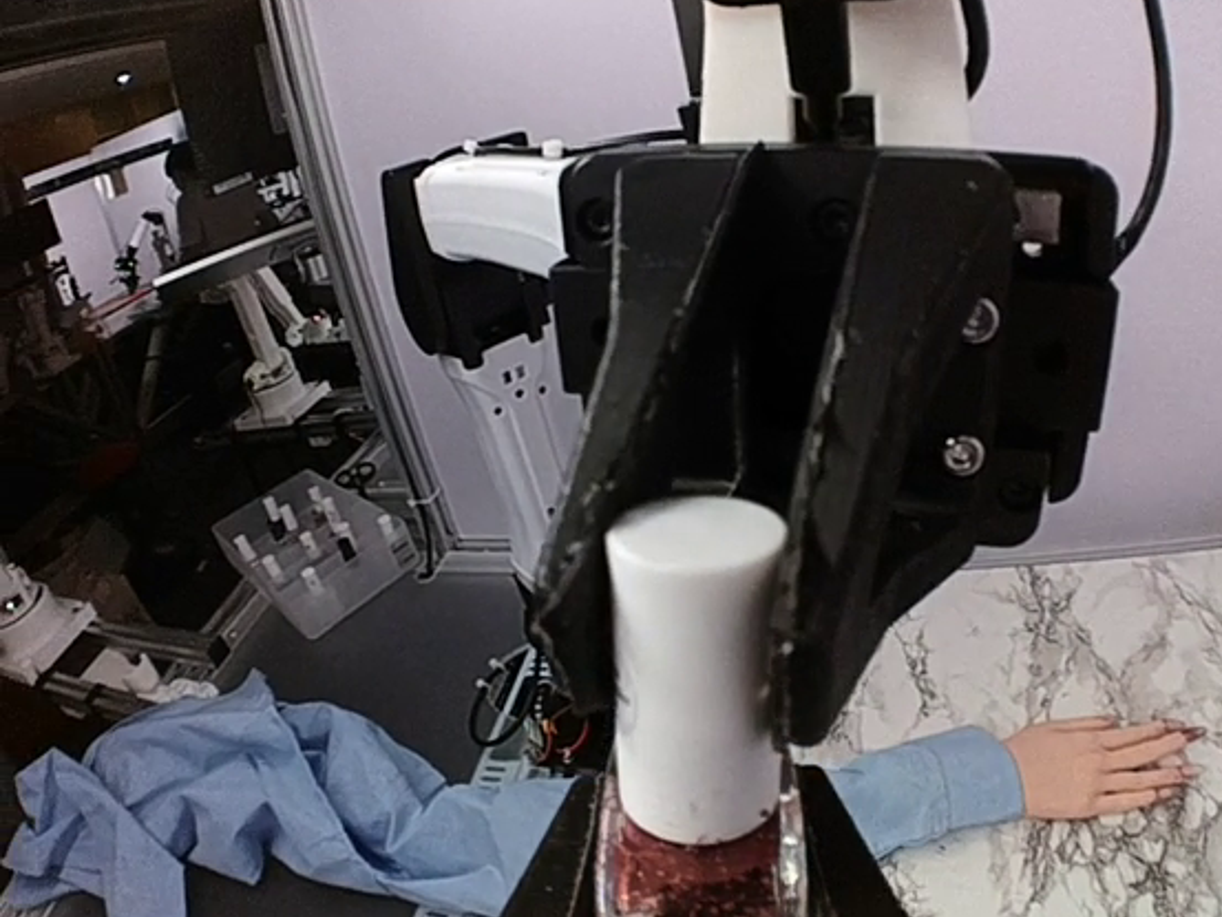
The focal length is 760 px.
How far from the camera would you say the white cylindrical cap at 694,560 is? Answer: 5.9cm
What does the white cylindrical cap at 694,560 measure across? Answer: 1.3cm
